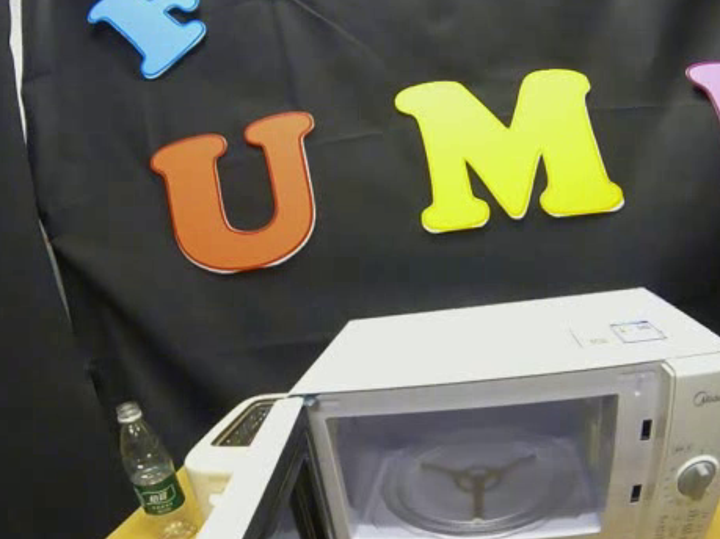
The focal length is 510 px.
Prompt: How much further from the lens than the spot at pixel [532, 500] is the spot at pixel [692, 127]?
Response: 10.3 inches

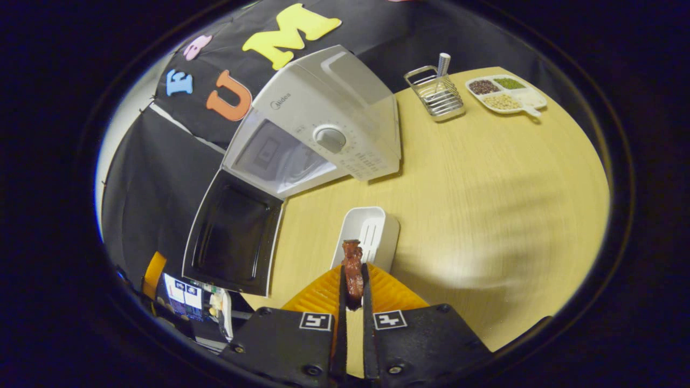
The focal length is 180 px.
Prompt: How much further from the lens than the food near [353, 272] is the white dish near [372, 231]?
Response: 5.4 inches

